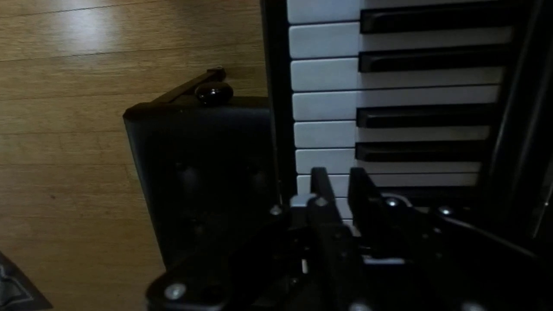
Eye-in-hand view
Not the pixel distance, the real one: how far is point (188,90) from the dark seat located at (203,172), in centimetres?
23.5 centimetres

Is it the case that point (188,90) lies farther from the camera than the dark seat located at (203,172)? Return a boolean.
True

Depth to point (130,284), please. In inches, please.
61.3 inches

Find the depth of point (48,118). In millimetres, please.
1196 millimetres

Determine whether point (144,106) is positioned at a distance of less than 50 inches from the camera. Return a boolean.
True

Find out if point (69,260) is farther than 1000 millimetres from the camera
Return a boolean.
True

